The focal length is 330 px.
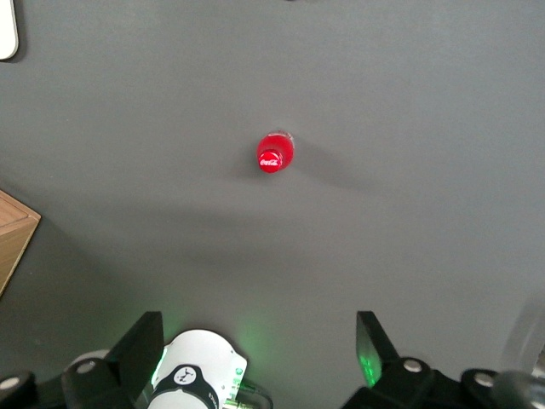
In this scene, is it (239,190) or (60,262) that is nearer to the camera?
(239,190)

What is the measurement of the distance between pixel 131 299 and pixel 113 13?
514mm

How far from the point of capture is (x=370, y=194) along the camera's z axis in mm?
574

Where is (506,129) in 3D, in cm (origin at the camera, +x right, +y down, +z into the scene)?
(37.7, -12.3, 53.3)

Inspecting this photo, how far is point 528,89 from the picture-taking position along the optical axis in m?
0.514

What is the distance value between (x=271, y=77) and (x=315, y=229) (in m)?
0.272

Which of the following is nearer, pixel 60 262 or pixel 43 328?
pixel 60 262

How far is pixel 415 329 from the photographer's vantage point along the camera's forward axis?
64.6 centimetres

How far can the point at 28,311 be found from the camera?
67.6 cm

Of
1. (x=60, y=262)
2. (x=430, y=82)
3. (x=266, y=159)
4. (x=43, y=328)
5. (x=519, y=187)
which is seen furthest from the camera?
(x=43, y=328)

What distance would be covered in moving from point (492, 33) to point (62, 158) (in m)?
0.738

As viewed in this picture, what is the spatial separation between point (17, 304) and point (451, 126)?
35.44 inches

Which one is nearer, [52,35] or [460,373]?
[52,35]

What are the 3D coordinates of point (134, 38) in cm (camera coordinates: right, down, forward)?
(-22.6, -26.5, 51.9)

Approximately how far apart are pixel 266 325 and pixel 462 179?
1.492ft

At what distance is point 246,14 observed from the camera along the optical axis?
50.2 cm

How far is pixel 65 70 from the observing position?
53.8cm

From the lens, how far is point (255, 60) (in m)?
0.521

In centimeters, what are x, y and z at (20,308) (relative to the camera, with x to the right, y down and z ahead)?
(-53.0, 21.4, 67.4)

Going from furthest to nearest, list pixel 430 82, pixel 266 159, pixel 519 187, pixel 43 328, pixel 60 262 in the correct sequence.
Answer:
pixel 43 328 > pixel 60 262 > pixel 519 187 > pixel 430 82 > pixel 266 159

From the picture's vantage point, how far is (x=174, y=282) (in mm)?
640

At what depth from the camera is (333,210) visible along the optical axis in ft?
1.918

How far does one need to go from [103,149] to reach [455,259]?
66.4 cm
